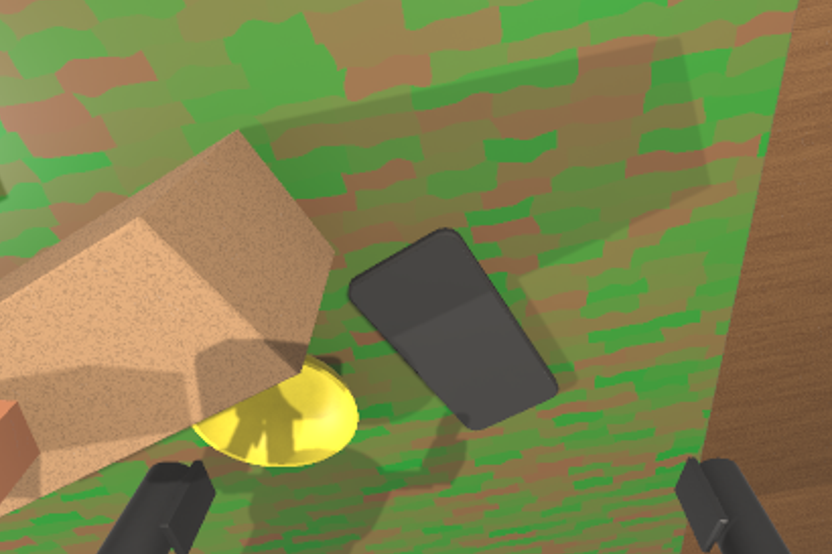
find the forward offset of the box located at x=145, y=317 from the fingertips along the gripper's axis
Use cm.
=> Only counting the approach direction, the box located at x=145, y=317 is forward of the fingertip plane by 6.0 cm.
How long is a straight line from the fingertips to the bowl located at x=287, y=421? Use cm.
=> Straight-line range from the fingertips to the bowl located at x=287, y=421: 24.1 cm.
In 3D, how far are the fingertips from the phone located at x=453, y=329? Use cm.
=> Distance from the fingertips to the phone located at x=453, y=329: 17.3 cm.
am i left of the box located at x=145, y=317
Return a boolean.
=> false
